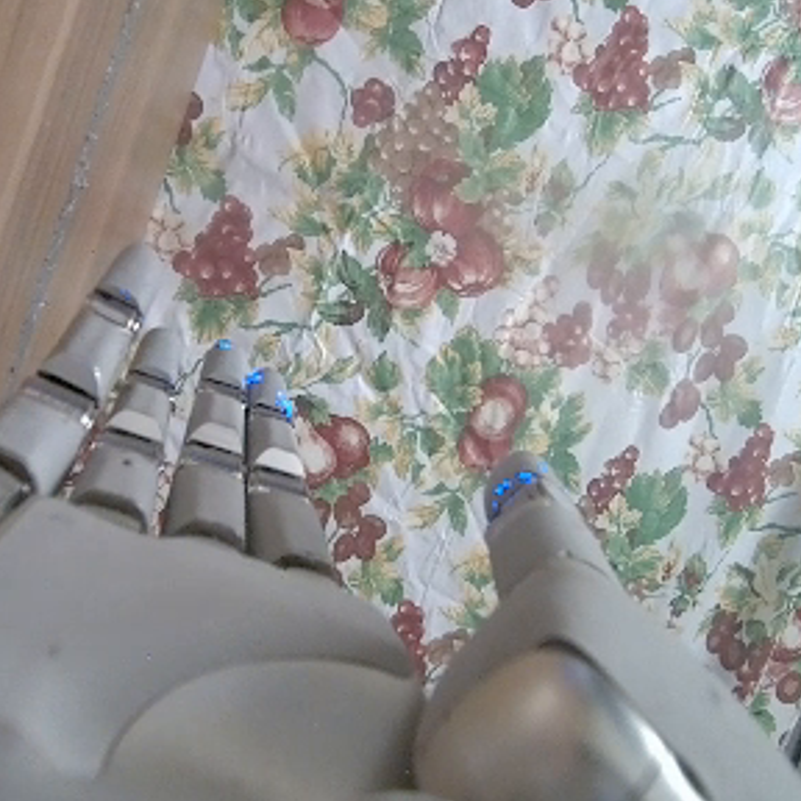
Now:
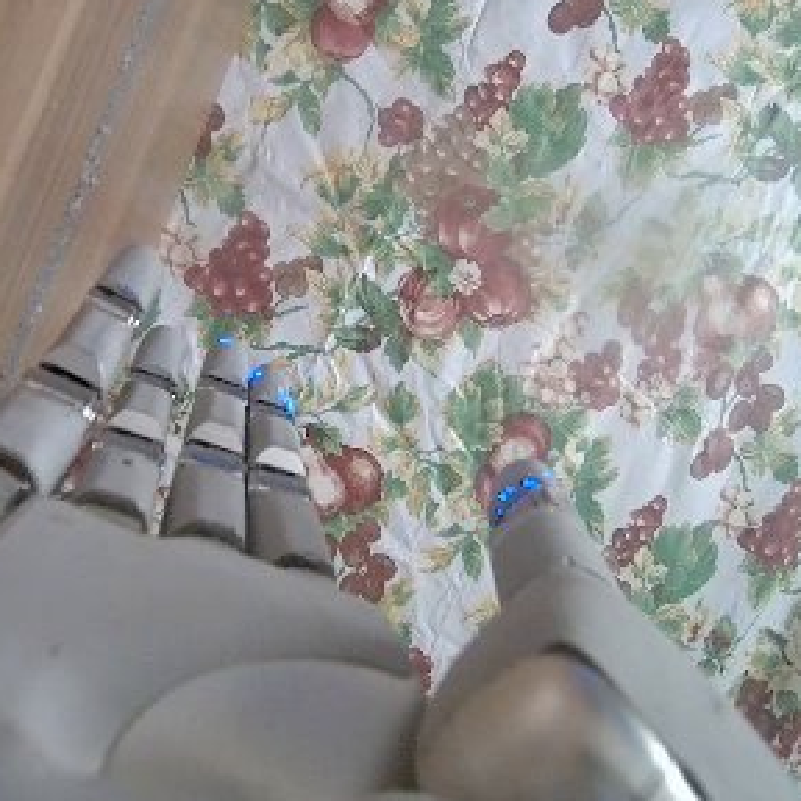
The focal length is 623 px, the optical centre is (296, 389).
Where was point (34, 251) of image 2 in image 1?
[35, 254]
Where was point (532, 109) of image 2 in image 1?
[498, 83]
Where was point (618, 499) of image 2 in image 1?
[593, 450]
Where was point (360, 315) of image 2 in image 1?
[342, 290]
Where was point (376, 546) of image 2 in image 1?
[367, 508]
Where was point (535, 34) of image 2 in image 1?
[499, 9]
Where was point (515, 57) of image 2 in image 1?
[481, 32]
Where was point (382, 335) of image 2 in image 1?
[364, 307]
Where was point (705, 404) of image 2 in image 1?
[671, 357]
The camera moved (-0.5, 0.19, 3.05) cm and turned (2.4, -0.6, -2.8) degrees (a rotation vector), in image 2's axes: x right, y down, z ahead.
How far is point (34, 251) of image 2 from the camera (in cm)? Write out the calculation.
Same point in image 1: (35, 254)
Lens distortion: small, but non-square pixels can throw off triangulation
Depth by eye ≈ 26.8 cm
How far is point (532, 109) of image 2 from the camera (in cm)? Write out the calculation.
Same point in image 1: (498, 83)
Lens distortion: small, but non-square pixels can throw off triangulation
Depth by eye ≈ 57.4 cm
